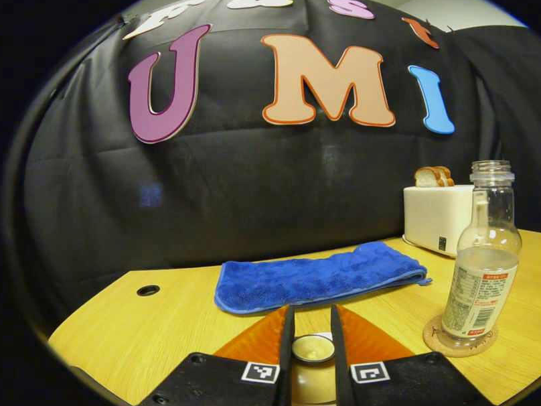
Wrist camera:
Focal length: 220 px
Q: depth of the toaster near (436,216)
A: 13 inches.
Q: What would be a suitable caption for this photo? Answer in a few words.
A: Robot gripper working at a wooden table
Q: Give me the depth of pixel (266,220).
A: 18 inches.
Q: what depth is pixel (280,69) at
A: 15 inches.
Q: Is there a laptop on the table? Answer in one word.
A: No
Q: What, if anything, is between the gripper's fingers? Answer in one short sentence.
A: A round cap-like object with a metallic rim is between the gripper's fingers.
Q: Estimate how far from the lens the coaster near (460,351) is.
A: 3 inches.
